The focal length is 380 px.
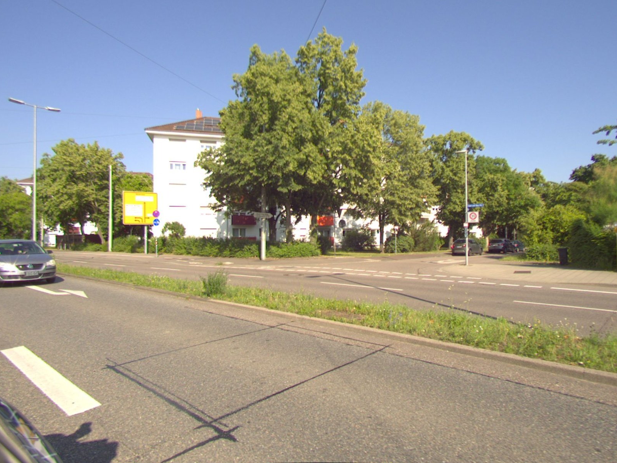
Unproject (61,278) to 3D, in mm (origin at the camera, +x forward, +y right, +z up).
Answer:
(14569, -9081, -1689)

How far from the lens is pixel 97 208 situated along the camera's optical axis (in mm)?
46626

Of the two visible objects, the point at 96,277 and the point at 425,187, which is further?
the point at 425,187

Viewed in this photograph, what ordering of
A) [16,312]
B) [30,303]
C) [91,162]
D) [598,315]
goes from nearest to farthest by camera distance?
[598,315]
[16,312]
[30,303]
[91,162]

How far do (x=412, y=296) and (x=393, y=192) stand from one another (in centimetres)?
2648

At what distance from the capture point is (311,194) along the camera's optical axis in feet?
91.0

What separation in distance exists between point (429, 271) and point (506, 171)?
4375 centimetres

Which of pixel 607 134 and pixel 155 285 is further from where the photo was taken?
pixel 607 134

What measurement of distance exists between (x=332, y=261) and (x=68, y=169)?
36.3 m

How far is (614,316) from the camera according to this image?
704 cm

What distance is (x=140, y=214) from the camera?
120ft

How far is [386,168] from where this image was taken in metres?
25.4

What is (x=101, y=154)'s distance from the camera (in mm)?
46738

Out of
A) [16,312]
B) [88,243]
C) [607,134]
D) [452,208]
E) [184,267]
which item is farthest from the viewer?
[88,243]

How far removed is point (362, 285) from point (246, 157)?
1291 centimetres

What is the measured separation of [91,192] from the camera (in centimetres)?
4413

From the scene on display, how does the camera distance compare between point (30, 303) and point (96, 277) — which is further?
point (96, 277)

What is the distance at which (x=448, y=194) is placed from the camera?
152 feet

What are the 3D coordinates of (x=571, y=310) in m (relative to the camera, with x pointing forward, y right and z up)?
(7.54, 5.29, -1.55)

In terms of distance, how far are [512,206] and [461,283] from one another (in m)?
47.0

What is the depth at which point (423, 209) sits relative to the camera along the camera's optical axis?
3568 cm

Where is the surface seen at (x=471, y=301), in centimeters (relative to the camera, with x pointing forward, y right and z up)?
(893, 385, -160)

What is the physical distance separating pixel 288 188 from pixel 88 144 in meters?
39.6
